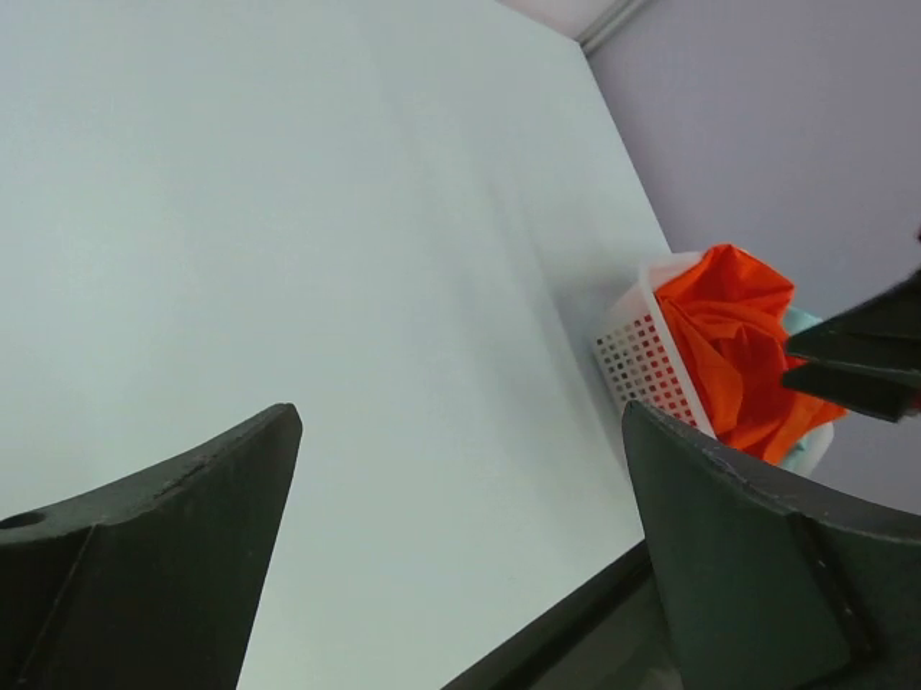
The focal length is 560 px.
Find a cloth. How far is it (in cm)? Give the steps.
Position in the image: (724, 308)
Endpoints: (707, 252), (791, 447)
Span in the image = sqrt((791 - 707)**2 + (447 - 252)**2) = 212 px
Actual span ~ 21.7 cm
Depth = focal length * actual span / span in the image = 560 * 21.7 / 212 = 57.3 cm
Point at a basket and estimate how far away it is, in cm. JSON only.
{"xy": [635, 345], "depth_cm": 53.9}
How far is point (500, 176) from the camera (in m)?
0.619
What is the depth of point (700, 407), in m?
0.496
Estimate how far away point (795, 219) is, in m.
0.793
